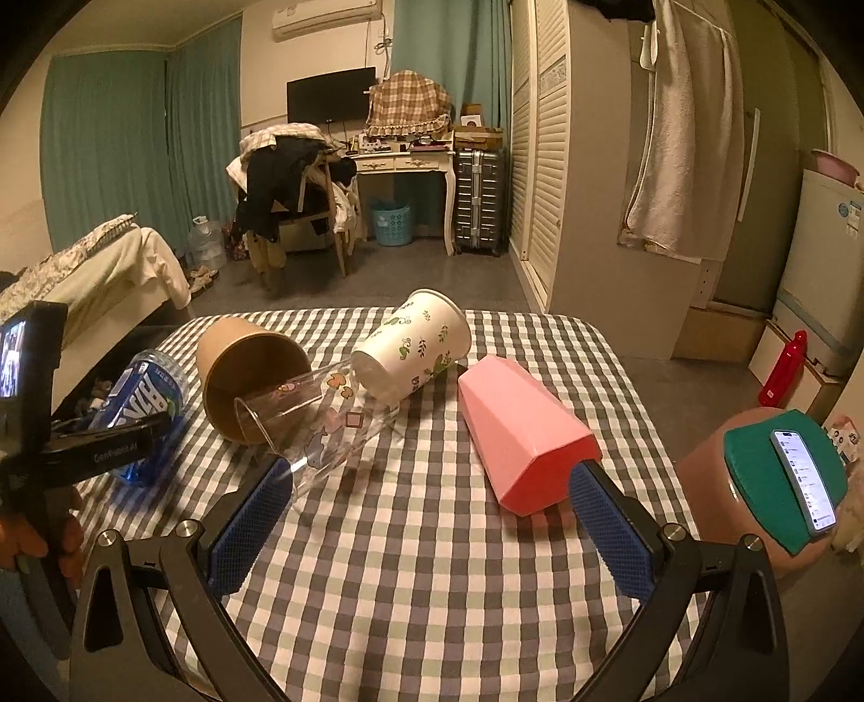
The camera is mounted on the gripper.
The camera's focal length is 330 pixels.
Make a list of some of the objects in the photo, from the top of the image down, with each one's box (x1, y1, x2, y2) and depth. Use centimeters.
- black monitor: [287, 67, 376, 124], 185.9 cm
- black suitcase: [454, 149, 507, 255], 193.6 cm
- wooden chair: [229, 154, 366, 278], 183.1 cm
- blue plastic basket: [372, 202, 412, 246], 222.8 cm
- white paper cup: [352, 289, 471, 403], 25.5 cm
- brown paper cup: [196, 317, 311, 445], 22.0 cm

